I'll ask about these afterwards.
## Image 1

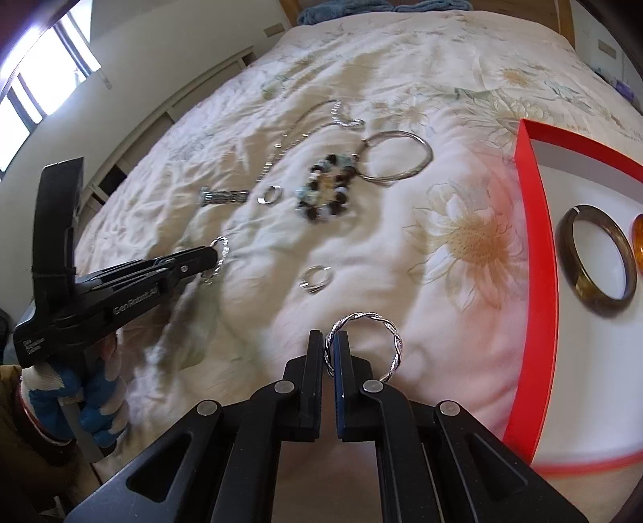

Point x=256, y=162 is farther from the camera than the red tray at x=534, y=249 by 0.145 m.
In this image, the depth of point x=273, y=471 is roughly 0.049 m.
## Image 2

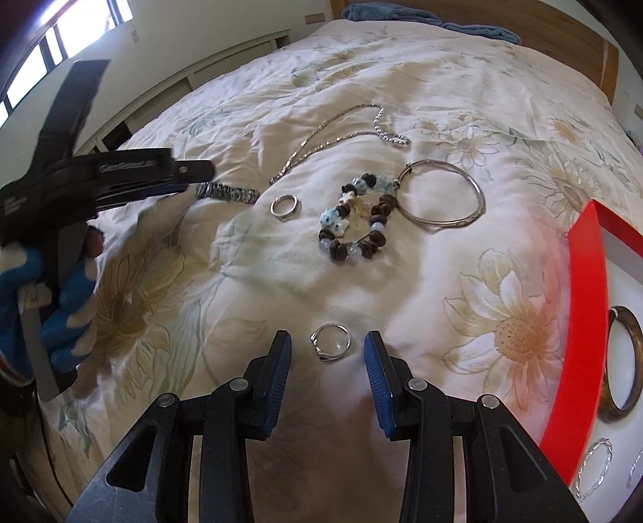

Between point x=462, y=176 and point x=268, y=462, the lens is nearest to point x=268, y=462.
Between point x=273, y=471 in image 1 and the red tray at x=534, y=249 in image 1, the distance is 0.146 m.
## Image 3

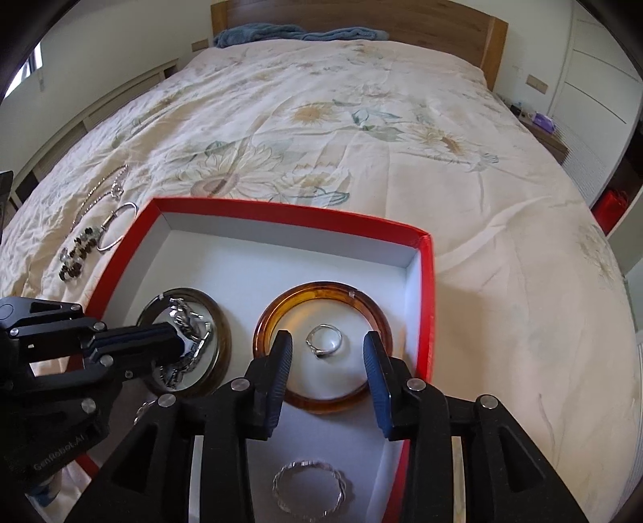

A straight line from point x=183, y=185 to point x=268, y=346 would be 0.193 m long.
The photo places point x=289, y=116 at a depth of 0.302 m.
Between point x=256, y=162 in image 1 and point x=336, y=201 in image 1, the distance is 0.124 m.
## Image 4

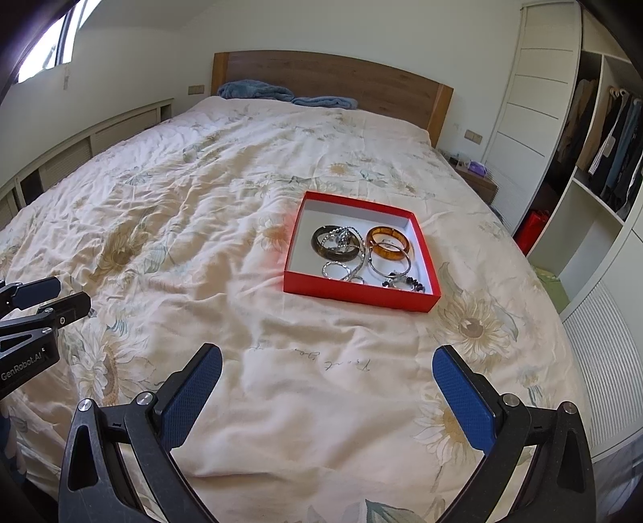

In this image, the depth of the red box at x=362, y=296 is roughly 0.303 m.
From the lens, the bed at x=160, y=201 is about 0.392 m away.
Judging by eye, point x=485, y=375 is 0.256 m from the camera.
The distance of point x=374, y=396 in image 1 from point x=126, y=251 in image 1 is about 0.339 m.
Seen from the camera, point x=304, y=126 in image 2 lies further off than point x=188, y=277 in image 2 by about 0.044 m.
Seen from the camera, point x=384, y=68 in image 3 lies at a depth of 0.597 m.
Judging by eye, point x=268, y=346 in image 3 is 0.130 m from the camera.
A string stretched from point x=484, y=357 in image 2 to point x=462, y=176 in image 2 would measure 0.138 m.
